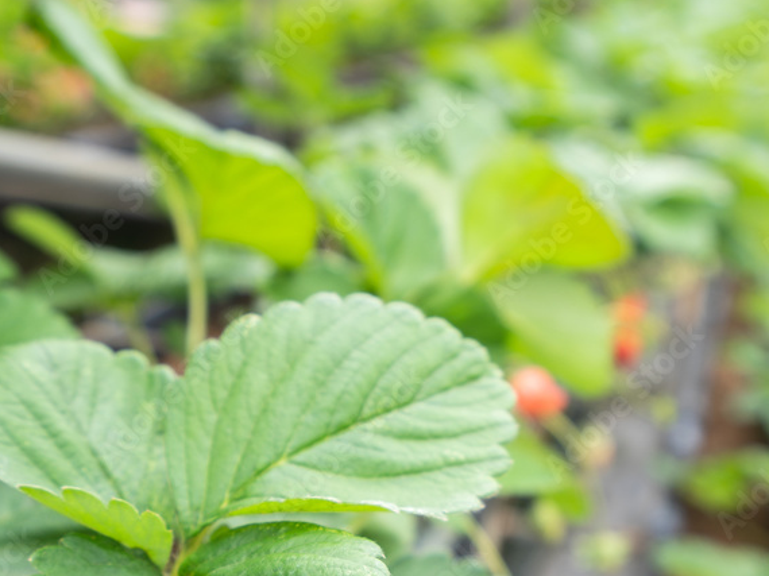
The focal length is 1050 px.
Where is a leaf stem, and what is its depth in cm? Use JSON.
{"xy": [190, 258], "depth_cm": 36.1}
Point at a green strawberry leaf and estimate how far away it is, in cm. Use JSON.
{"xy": [250, 424], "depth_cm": 22.5}
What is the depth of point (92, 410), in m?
0.229
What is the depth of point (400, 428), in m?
0.227
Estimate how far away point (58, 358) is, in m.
0.236
